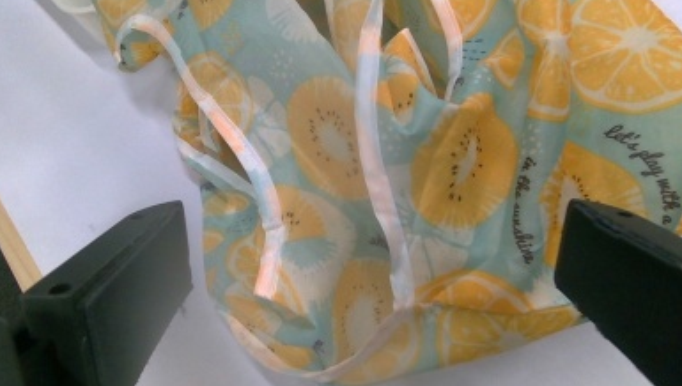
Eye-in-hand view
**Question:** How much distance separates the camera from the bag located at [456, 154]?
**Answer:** It's roughly 130 mm from the lens.

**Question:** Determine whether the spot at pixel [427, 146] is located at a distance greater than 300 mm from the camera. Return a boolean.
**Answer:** false

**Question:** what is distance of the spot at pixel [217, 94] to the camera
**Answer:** 163 mm.

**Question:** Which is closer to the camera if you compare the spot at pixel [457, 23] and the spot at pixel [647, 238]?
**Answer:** The closer one is the spot at pixel [647, 238].

